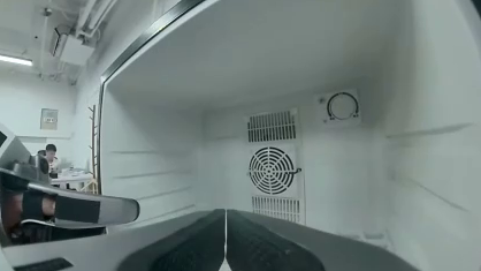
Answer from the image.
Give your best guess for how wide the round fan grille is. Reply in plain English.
Best guess: 7.9 centimetres.
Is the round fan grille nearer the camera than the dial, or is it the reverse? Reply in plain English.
The dial is the nearer one.
